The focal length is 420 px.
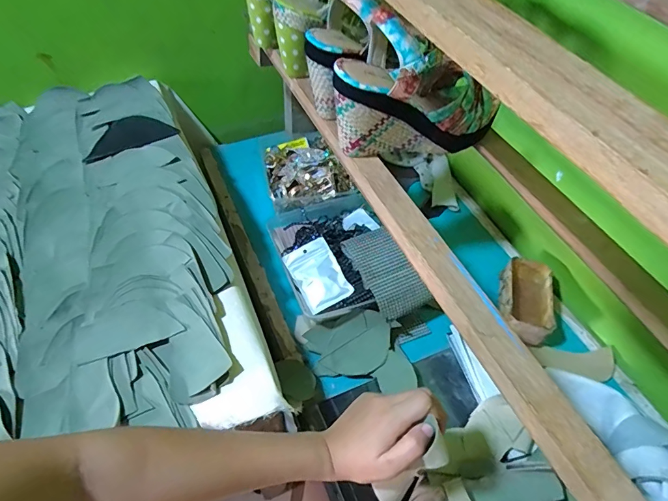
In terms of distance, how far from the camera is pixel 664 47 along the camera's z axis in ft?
1.595

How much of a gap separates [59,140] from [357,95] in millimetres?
512

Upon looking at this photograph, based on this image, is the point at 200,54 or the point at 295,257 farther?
the point at 200,54

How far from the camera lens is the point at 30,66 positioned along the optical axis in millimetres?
839

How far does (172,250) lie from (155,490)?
302 mm

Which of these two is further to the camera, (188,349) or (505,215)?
(505,215)

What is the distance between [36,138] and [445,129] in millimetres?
617

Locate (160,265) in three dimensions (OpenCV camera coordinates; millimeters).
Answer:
(-211, 18, 495)

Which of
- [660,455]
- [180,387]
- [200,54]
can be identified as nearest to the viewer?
[180,387]

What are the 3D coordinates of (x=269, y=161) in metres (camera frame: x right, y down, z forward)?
(-0.113, -0.154, 0.735)

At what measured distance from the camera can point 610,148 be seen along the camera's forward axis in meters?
0.203

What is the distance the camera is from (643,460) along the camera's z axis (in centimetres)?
47.4

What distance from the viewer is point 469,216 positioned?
0.787m

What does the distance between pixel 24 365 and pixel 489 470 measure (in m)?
0.526

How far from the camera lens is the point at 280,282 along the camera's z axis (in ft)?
2.175

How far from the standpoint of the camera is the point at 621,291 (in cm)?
40.5

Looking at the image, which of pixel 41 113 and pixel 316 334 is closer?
pixel 316 334

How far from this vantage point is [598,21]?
53.9cm

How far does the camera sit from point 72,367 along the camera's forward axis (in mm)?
424

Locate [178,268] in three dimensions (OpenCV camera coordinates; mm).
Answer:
(-188, 22, 494)

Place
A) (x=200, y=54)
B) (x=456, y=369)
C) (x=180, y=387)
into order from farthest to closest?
(x=200, y=54), (x=456, y=369), (x=180, y=387)

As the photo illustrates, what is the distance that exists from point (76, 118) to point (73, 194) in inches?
7.30

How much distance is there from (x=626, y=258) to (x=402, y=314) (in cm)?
26.4
